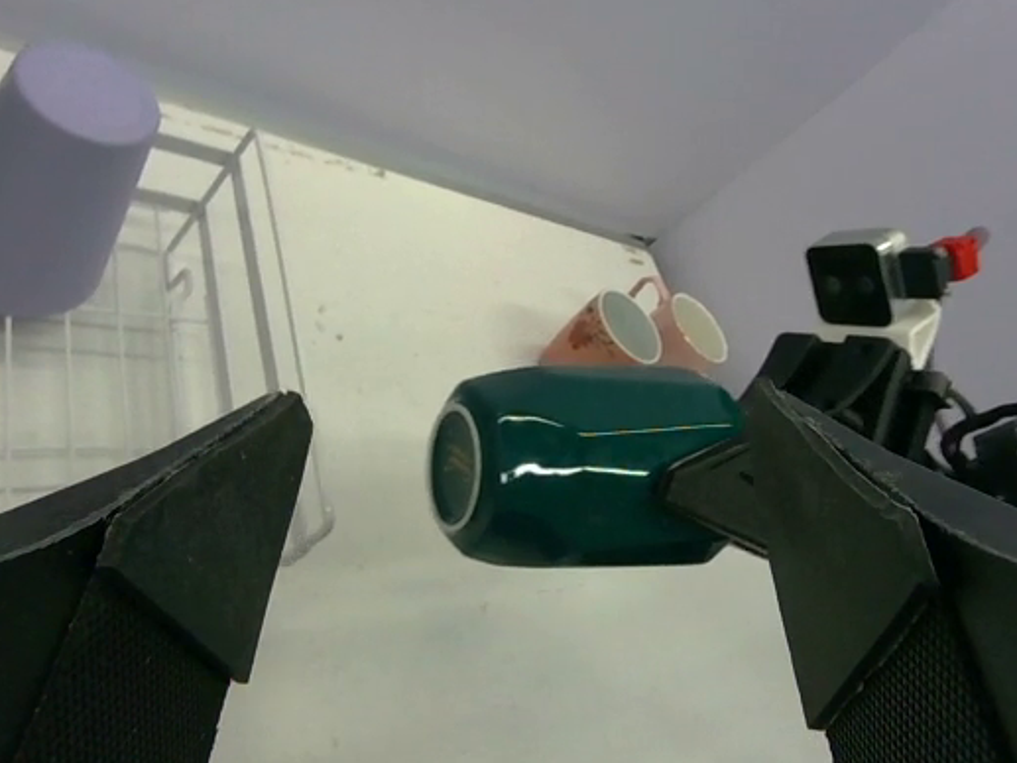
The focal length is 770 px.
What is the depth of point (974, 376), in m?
0.83
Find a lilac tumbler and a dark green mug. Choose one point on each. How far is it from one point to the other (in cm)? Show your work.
Lilac tumbler: pixel (22, 221), depth ≈ 35.3 cm
Dark green mug: pixel (551, 457), depth ≈ 26.2 cm
Gap across the image ≈ 26.4 cm
Depth gap = 35.3 - 26.2 = 9.1 cm
Total distance = sqrt(gap across the image^2 + depth gap^2) = sqrt(26.4^2 + 9.1^2) = 27.9 cm
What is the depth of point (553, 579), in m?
0.61
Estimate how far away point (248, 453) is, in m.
0.12
